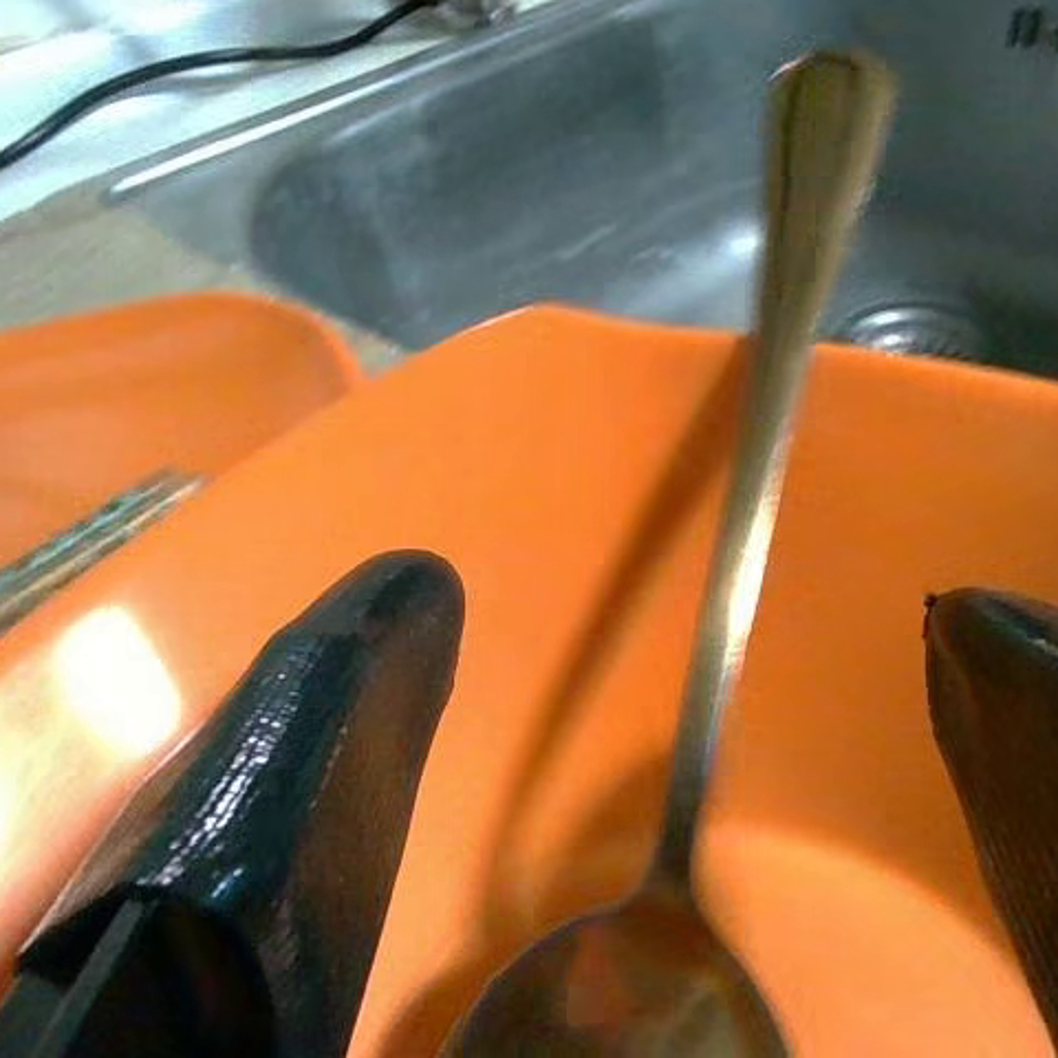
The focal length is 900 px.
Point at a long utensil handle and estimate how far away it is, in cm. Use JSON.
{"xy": [812, 203], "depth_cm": 11.7}
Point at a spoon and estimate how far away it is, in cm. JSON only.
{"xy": [635, 979], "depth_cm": 11.5}
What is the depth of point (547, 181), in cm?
48.2
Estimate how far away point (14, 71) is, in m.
0.376
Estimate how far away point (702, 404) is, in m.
0.132
